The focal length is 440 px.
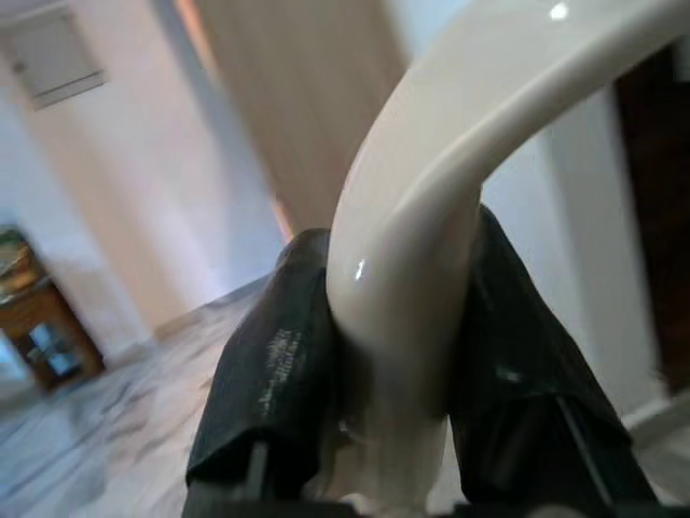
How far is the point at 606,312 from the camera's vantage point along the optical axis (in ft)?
2.729

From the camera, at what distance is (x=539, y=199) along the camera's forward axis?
817 mm

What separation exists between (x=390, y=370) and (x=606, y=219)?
0.874m

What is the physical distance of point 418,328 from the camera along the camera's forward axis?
61 millimetres

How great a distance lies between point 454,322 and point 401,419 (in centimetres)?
2.2

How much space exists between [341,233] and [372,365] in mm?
21

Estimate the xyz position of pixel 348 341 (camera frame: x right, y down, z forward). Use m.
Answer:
(0.000, 0.014, 0.067)

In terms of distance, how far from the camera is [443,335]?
0.200 ft

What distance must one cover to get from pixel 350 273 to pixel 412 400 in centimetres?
2.4

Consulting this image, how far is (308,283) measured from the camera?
71 millimetres

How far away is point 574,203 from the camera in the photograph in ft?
2.568

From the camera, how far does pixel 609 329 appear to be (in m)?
0.839

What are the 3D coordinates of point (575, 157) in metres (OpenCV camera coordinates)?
(0.404, -0.167, 0.769)

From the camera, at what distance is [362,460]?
0.078m

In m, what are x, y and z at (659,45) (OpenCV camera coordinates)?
(0.045, -0.030, 0.064)

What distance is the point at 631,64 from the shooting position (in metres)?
0.066

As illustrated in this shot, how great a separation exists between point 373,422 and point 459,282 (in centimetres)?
3.1
